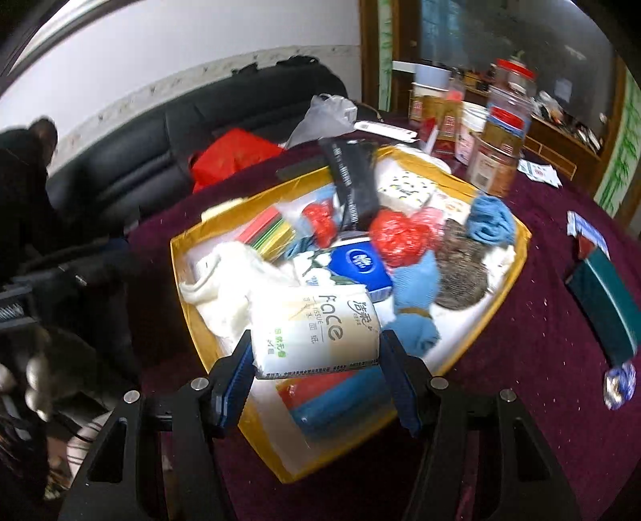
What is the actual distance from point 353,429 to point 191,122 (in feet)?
3.840

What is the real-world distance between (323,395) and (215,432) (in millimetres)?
90

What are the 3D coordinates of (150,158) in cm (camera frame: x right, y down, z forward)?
(-70.9, -47.1, 78.0)

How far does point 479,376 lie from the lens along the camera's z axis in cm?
15.2

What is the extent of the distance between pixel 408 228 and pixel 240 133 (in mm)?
877

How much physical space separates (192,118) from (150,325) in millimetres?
1034

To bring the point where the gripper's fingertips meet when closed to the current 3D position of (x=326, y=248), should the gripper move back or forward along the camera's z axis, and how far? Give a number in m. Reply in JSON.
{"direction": "forward", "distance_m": 0.083}

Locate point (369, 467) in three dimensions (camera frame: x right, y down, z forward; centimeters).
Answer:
(3.3, 13.0, 12.2)

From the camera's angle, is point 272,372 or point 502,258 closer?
point 272,372

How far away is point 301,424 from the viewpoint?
13.0 centimetres

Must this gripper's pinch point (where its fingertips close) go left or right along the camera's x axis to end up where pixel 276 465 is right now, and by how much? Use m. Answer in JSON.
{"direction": "left", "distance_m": 0.024}

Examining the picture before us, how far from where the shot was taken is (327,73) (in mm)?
1091

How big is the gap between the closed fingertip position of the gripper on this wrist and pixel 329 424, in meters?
0.059

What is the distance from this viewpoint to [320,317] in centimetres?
11.1

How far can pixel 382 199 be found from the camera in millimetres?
262

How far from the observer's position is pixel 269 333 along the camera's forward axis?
103 mm

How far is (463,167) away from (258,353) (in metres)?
0.432

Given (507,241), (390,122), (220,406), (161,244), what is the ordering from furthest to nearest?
(390,122) → (161,244) → (507,241) → (220,406)

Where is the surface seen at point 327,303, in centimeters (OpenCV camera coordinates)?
(0.4, 1.6, 11.8)

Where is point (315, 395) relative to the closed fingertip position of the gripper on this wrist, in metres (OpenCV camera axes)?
(-0.003, 0.041, 0.011)

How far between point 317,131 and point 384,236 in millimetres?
829

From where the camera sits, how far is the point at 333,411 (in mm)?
133

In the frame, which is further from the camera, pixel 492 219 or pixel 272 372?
pixel 492 219

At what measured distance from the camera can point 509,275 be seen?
170mm

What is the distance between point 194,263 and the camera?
0.234 metres

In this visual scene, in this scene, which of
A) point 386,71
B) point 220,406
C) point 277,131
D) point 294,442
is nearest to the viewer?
point 220,406
